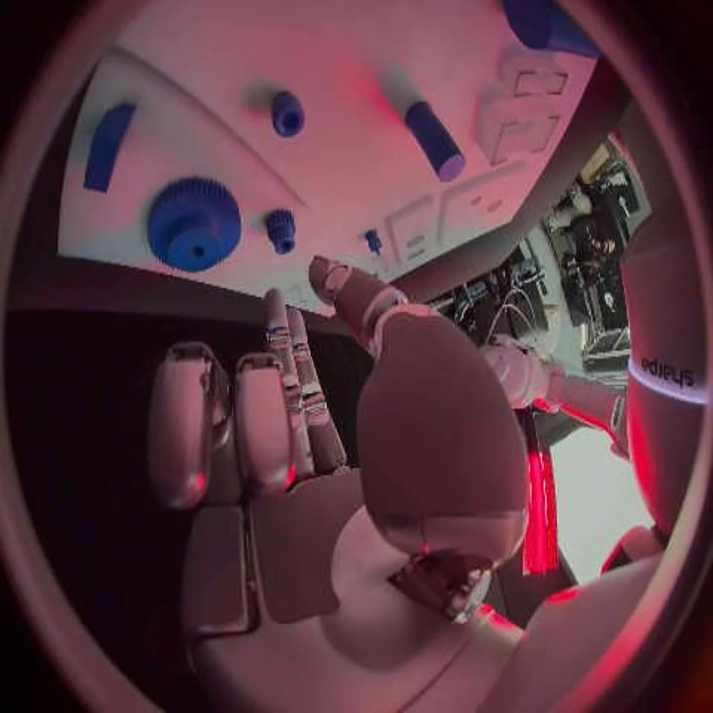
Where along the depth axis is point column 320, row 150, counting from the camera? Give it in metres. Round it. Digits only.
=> 0.09
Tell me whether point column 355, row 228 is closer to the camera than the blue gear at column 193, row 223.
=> No
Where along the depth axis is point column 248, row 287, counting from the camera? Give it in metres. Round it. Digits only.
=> 0.20
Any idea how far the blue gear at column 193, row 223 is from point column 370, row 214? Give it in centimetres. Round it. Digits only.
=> 15
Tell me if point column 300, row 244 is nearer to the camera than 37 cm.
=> Yes
